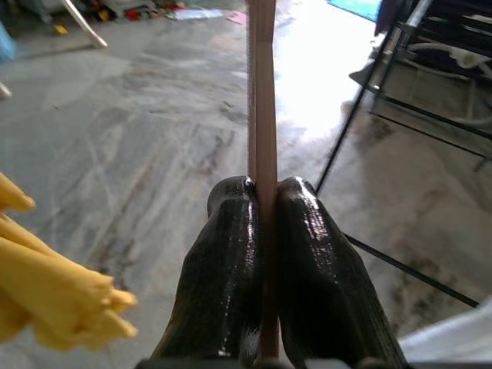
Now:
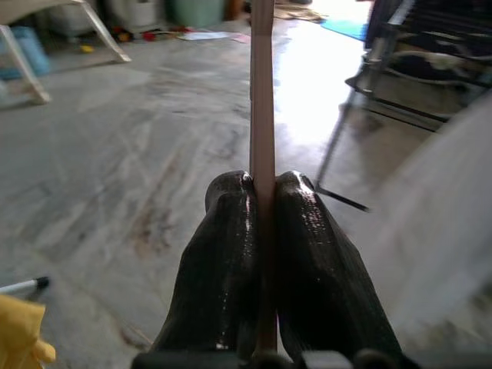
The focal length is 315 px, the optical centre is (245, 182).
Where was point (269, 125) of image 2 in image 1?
on the gripper
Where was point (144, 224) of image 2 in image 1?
[102, 259]
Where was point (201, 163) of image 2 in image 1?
[176, 178]
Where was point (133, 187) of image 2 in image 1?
[94, 209]
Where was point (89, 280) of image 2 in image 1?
[29, 332]
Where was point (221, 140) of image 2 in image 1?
[201, 148]
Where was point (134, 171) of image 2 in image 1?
[97, 189]
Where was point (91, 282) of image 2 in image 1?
[30, 335]
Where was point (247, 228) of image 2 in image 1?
on the gripper
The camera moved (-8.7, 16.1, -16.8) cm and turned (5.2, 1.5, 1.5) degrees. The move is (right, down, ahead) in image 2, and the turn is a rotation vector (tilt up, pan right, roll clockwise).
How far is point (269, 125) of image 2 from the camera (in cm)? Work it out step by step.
Match in image 1: it moves with the camera, so can't triangulate
Depth by eye ≈ 9.3 cm
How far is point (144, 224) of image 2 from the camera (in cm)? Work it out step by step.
Match in image 1: (102, 259)
Lens distortion: small
Without the rotation = (102, 259) rotated by (-5.2, -1.5, -1.5) degrees = (90, 295)
Parallax in y = 295 - 224 = 71 px
Pixels from centre = 295 - 182 = 113 px
Depth = (focal length · move down - pixels from centre · move ahead) / parallax = (315 · 16.1 - 113 · (-16.8)) / 71 = (5071.5 - (-1898.4)) / 71 = 6969.9 / 71 = 98.2 cm
